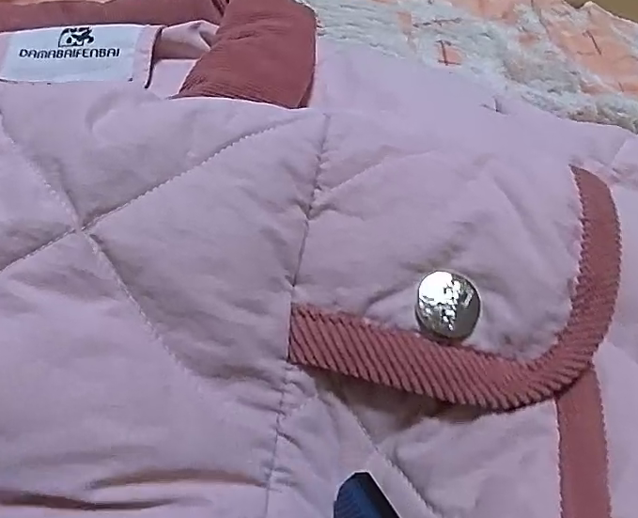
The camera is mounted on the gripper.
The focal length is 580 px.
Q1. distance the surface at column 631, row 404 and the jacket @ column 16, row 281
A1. Approx. 14.6 centimeters

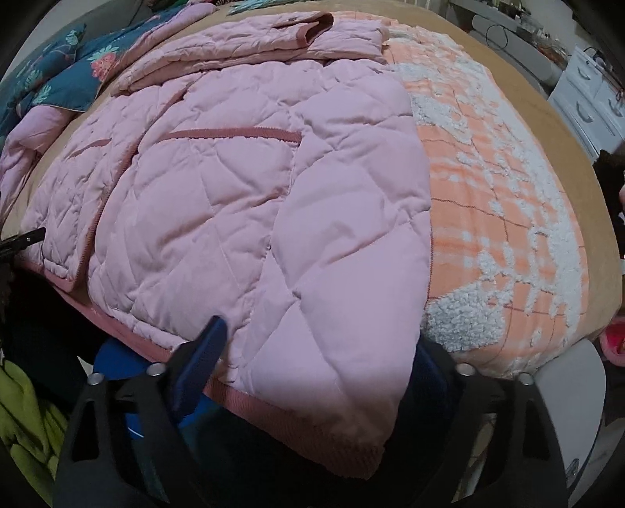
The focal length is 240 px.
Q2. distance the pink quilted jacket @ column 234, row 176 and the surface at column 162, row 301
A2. Approx. 9.2 centimeters

